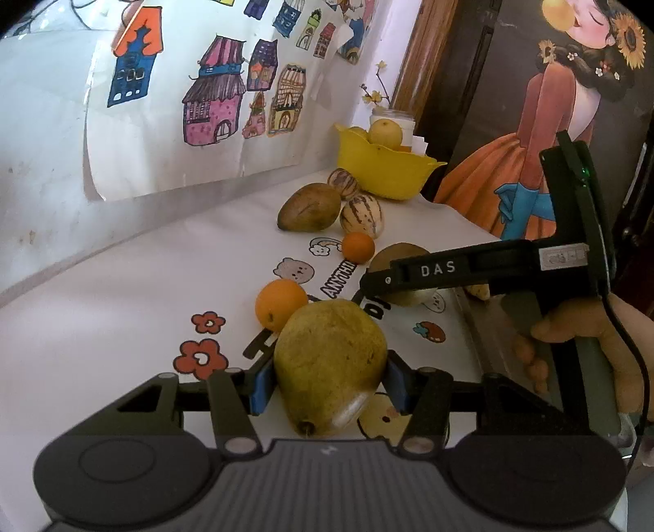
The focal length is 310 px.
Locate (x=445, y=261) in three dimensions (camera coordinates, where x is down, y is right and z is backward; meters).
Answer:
(-0.012, 0.065, -0.161)

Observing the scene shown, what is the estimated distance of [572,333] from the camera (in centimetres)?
13.1

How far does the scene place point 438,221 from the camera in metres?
0.52

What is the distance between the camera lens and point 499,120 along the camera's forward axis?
0.66 metres

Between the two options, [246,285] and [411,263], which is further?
[246,285]

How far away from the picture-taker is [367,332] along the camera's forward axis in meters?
0.13

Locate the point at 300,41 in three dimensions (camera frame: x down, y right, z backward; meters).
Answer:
(-0.310, -0.036, -0.295)

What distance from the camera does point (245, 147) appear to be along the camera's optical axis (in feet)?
1.01

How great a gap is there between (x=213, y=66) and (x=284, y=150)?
19.8cm

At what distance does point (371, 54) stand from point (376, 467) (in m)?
0.70

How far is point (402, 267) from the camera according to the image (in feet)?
0.60

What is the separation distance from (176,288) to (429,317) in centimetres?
20.9

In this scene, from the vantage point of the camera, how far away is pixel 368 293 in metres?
0.22

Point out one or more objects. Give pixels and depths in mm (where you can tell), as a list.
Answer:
- yellow-green pear [329, 364]: 118 mm
- brown mango [310, 207]: 303 mm
- kiwi [395, 256]
- striped melon [362, 215]: 320 mm

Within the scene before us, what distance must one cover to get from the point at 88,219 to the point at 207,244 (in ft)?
0.36

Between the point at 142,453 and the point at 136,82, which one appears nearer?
the point at 142,453

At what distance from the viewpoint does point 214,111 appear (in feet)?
0.80

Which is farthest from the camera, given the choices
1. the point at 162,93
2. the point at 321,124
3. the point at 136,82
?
the point at 321,124
